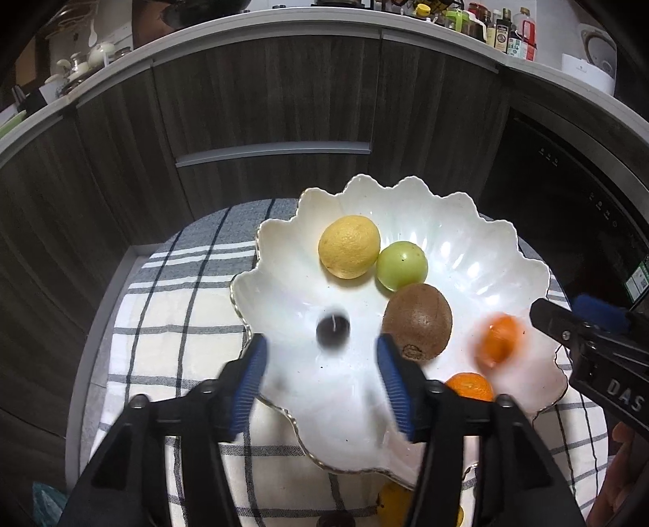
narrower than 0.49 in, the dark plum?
No.
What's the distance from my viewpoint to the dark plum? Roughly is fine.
It's 8 in away.
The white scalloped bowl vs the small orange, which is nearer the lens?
The small orange is closest.
